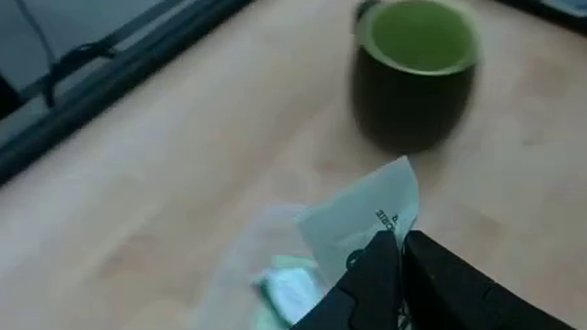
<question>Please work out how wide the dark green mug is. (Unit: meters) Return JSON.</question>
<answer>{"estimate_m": 0.090}</answer>
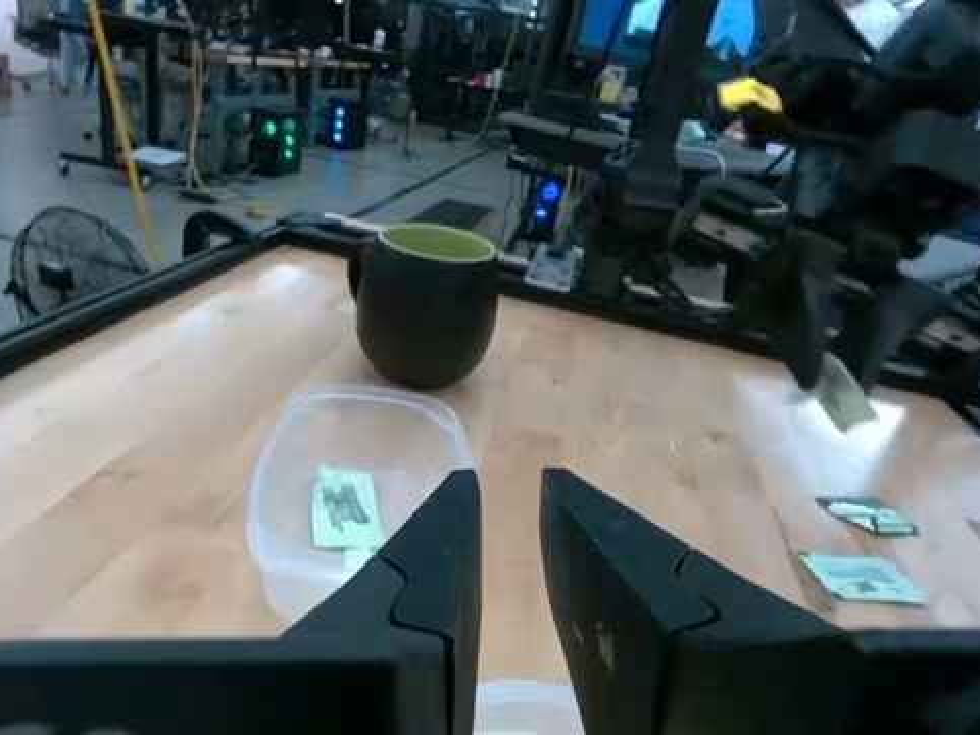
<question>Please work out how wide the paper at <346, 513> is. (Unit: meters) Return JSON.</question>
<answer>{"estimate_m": 0.033}</answer>
